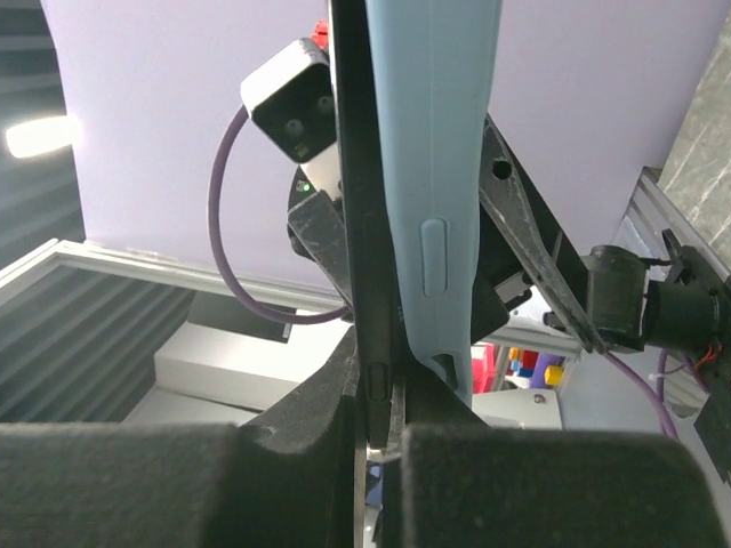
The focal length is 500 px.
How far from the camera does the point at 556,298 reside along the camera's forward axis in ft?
0.551

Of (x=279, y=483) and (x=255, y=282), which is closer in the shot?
(x=279, y=483)

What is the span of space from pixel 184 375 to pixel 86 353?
747 mm

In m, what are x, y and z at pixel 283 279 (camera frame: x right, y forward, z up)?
(-0.137, 0.862, -0.009)

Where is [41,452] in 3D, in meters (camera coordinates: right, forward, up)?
(-0.021, 0.034, -0.012)

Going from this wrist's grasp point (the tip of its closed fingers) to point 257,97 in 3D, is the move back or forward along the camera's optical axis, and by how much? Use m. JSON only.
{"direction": "forward", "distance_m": 0.068}

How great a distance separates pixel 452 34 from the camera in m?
0.059

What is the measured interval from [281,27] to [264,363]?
315.1 cm

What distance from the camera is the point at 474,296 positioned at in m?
0.228

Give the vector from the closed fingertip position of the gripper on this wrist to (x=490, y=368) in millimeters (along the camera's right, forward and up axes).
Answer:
(354, 1249, -252)

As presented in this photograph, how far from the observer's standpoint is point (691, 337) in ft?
1.369

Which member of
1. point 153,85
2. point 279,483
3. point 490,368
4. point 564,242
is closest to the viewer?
point 279,483

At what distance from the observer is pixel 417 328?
0.095 metres

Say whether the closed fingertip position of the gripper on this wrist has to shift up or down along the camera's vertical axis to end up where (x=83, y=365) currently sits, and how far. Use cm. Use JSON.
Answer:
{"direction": "down", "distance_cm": 52.4}

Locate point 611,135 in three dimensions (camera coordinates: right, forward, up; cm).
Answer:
(33.3, 64.0, 18.8)

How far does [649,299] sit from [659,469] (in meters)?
0.468

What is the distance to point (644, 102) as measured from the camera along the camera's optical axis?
610 mm

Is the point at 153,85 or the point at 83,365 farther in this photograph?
the point at 83,365

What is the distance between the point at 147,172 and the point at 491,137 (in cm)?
73.6

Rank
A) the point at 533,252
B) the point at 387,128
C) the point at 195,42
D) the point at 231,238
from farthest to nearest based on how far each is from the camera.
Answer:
the point at 231,238, the point at 195,42, the point at 533,252, the point at 387,128

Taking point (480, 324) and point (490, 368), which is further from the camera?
point (490, 368)

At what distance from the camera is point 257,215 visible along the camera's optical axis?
0.809 m

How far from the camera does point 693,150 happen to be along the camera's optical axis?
1.761 ft

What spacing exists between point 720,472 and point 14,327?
9.727 ft

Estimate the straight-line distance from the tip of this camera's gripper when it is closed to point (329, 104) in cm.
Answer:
12.6

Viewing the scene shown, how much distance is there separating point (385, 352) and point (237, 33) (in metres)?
0.683

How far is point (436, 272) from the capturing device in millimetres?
84
